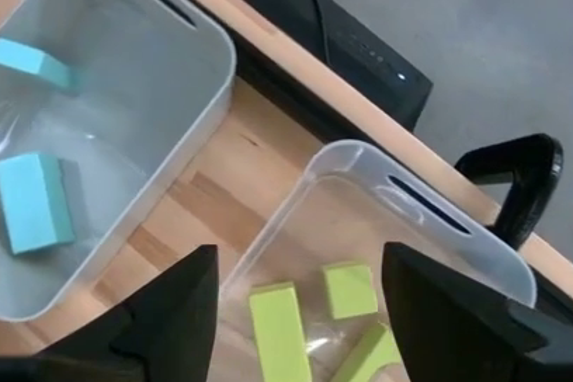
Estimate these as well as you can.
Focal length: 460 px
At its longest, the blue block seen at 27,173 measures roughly 0.060 meters.
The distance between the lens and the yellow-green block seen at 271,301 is 0.284 meters.
